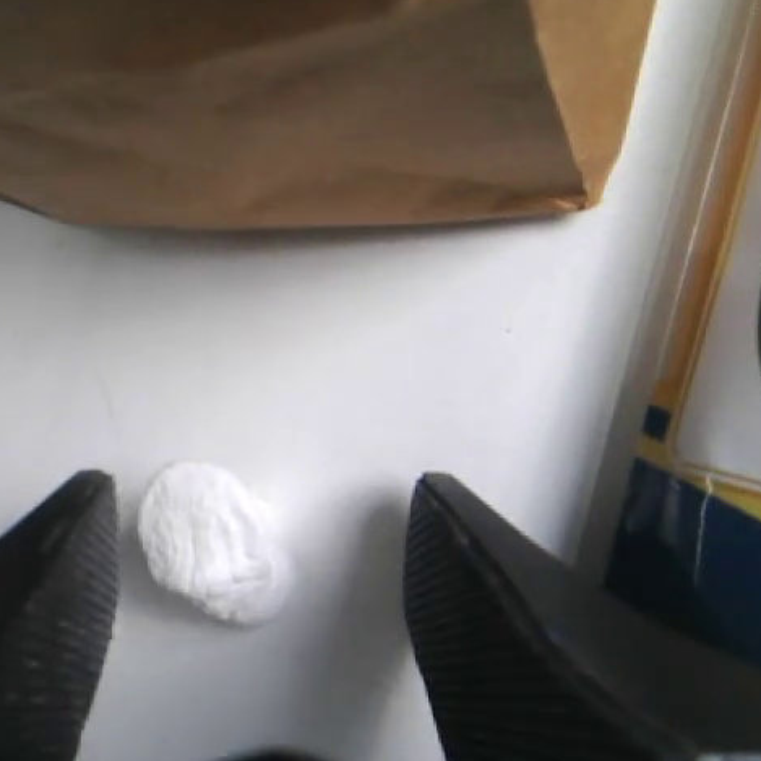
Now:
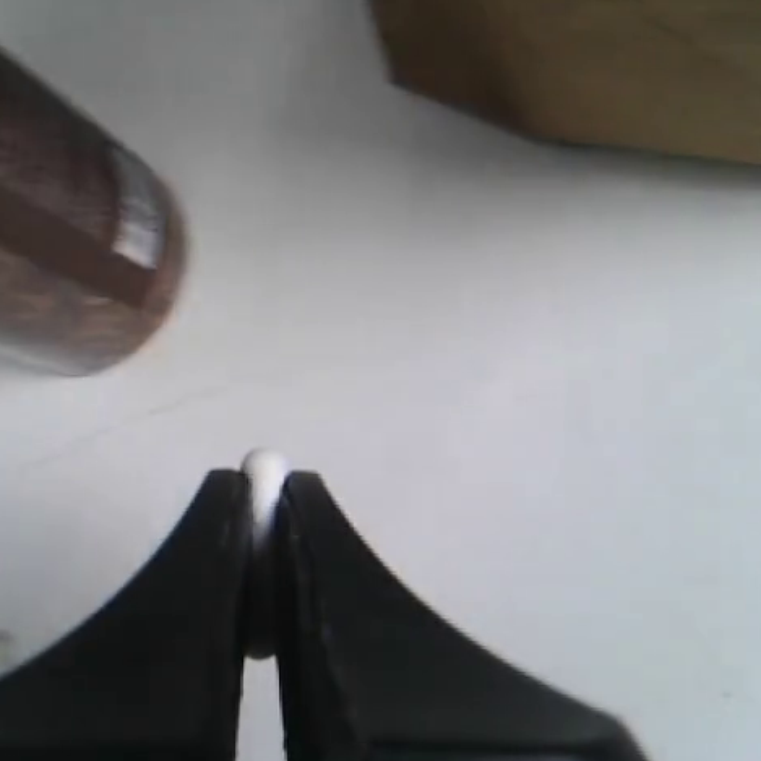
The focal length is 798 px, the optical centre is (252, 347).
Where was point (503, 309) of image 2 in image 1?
[60, 440]
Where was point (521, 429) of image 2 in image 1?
hidden
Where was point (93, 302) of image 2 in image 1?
out of view
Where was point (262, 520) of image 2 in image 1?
moved
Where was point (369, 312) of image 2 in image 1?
out of view
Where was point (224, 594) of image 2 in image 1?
on the gripper
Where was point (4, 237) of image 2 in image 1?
out of view
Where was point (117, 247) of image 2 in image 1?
out of view
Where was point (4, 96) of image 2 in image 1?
out of view
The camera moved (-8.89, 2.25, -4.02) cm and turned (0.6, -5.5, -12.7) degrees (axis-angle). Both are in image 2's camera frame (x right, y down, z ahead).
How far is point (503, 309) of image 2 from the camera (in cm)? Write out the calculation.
Match in image 1: (60, 440)
Lens distortion: small
Without the rotation = (60, 440) rotated by (-0.6, 5.5, 12.7) degrees = (122, 411)
Parallax in x = 122 − 503 = -381 px
Pixels from centre = 122 − 252 = -130 px
Depth = (focal length × move right − pixels from centre × move ahead) / parallax = (798 × (-8.89) − (-130) × (-4.02)) / (-381) = (-7094.22 − 522.6) / (-381) = -7616.82 / (-381) = 20.0 cm
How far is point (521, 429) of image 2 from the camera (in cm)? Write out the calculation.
Match in image 1: hidden, so can't triangulate
Depth ≈ 19.3 cm
